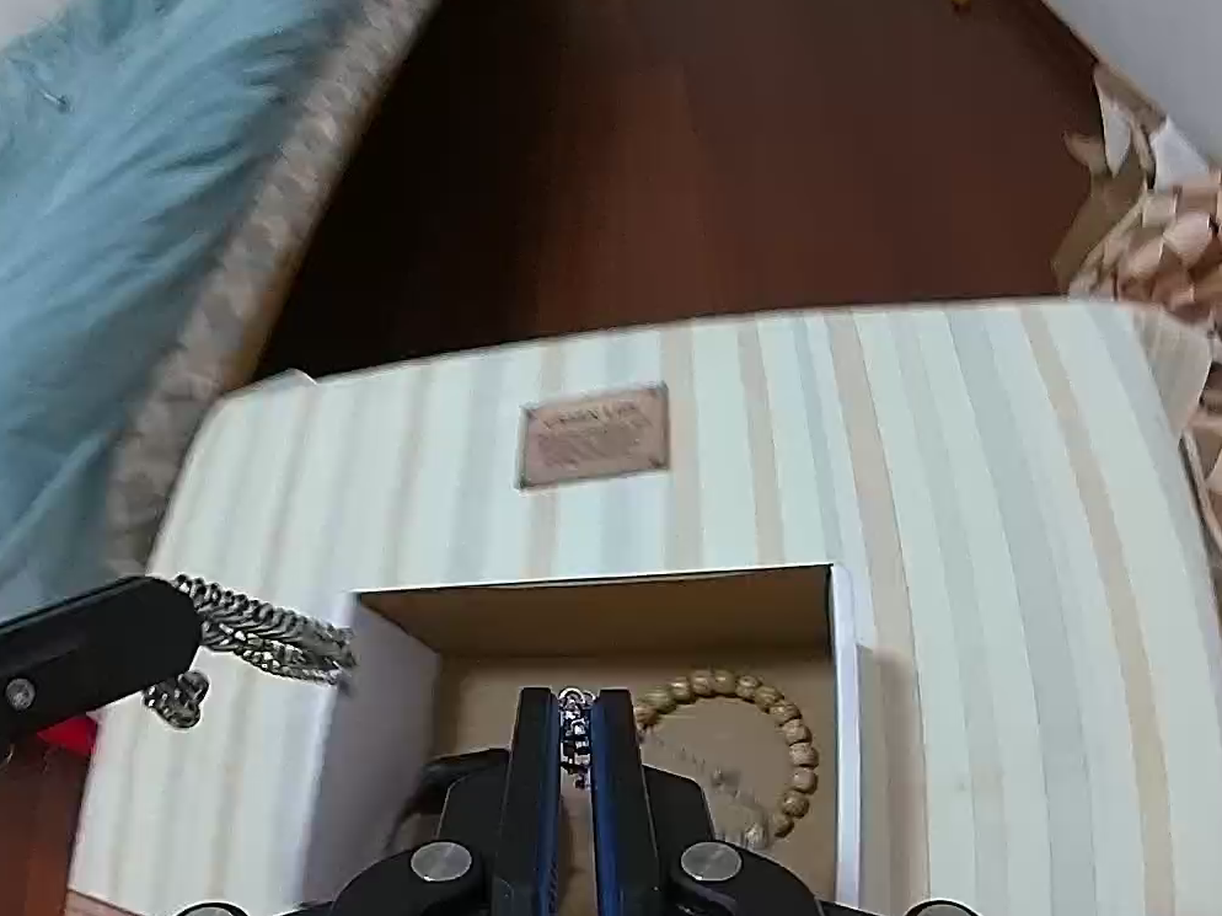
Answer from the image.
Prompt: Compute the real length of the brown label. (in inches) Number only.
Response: 2.8

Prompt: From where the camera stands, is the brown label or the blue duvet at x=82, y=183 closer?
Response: brown label

